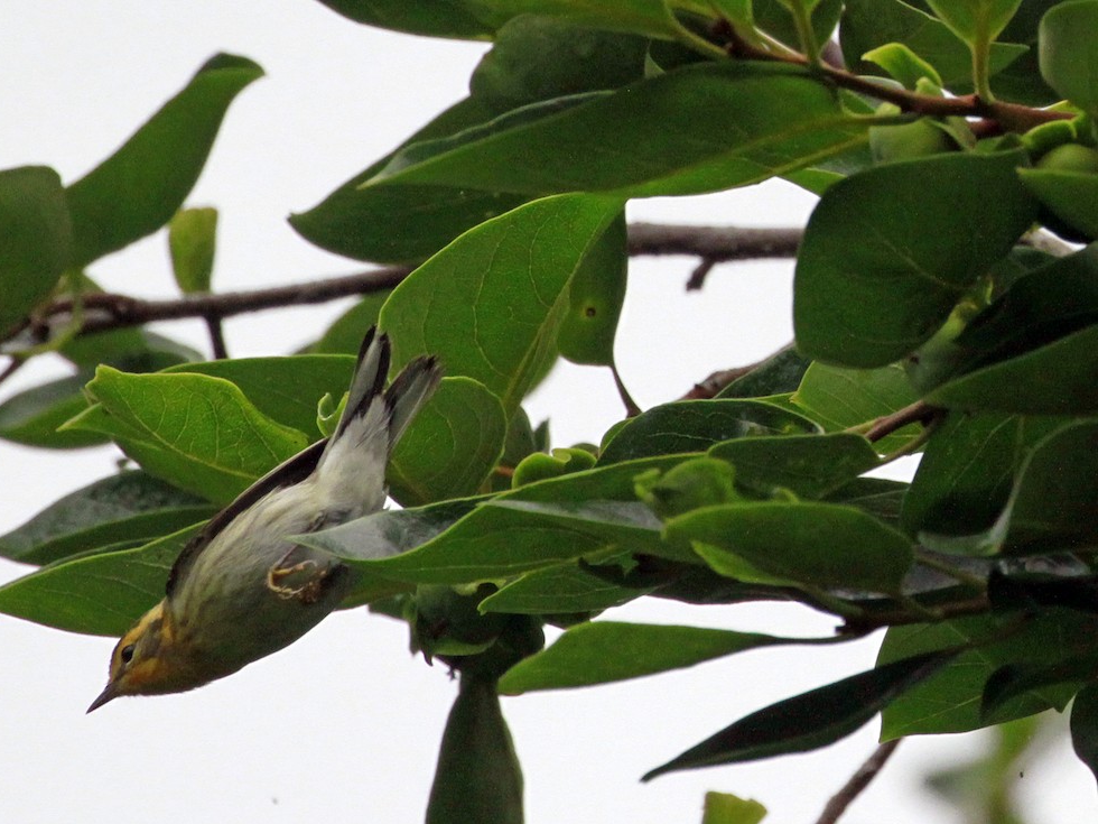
**Question:** So how far away from us is the small songbird in this picture?
[1] 53.5 centimeters [2] 107.0 centimeters
**Answer:** [1]

**Question:** Length of the small songbird?
[1] 23.3 centimeters [2] 11.5 centimeters
**Answer:** [2]

